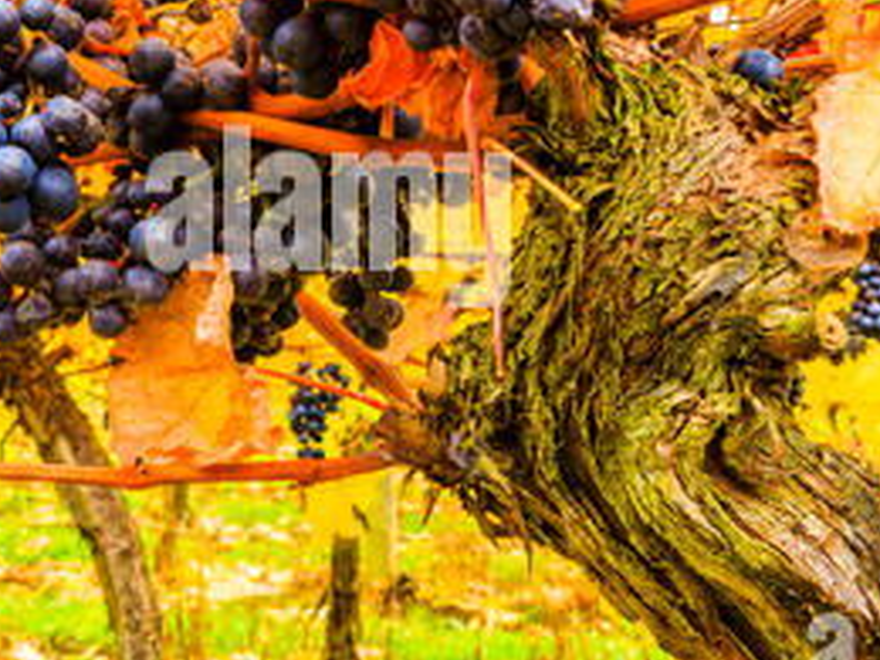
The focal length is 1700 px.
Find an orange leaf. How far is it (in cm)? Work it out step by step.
Position in the image: (187, 380)
Edge pixels: (187, 272), (191, 462)
Apparent size = √((191 − 187)² + (462 − 272)²) = 190 px
True size ≈ 8.6 cm
Depth = focal length × true size / apparent size = 1700 × 8.6 / 190 = 76.9 cm
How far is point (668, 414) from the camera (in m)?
0.728
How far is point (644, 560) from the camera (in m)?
0.770
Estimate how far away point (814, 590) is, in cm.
75.7
